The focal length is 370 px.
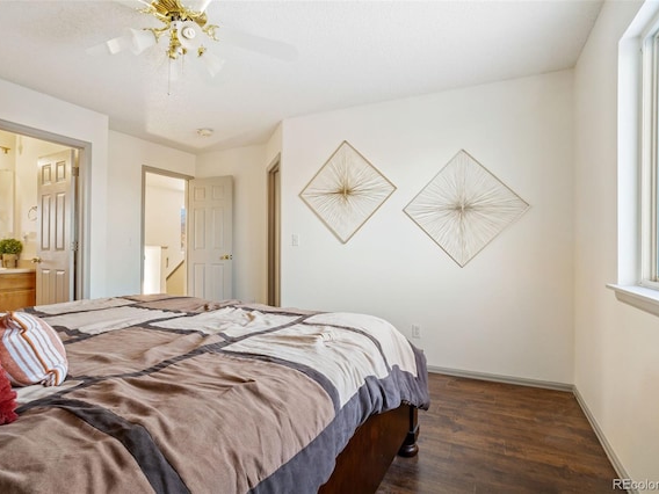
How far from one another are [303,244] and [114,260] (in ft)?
7.54

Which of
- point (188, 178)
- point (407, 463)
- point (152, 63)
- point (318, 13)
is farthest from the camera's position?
point (188, 178)

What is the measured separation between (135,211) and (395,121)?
10.7 ft

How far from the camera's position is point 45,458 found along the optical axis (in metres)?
0.59

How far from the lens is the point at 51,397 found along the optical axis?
0.85 metres

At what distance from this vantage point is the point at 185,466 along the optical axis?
0.65 meters

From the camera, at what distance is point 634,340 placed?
163 cm

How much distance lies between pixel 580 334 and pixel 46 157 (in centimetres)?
521

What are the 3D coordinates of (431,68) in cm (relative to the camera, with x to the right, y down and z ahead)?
(78, -137, 287)

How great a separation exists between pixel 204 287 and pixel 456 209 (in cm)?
343

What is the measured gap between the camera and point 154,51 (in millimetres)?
2579

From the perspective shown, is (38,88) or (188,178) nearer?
(38,88)

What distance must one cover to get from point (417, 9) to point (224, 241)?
3.59 m

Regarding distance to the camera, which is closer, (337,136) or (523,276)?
(523,276)

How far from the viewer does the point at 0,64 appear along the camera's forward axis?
2.72 m

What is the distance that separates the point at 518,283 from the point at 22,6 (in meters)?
3.81

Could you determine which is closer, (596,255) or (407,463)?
(407,463)

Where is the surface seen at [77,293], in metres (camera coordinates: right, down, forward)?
(-2.52, 0.47, 3.61)

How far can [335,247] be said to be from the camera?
3.67 meters

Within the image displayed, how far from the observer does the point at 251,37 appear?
2004mm

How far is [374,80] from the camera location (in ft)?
10.0

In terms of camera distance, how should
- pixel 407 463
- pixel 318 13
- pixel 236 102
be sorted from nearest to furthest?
pixel 407 463, pixel 318 13, pixel 236 102

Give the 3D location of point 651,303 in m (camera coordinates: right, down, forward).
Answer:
(1.19, 0.21, 1.41)
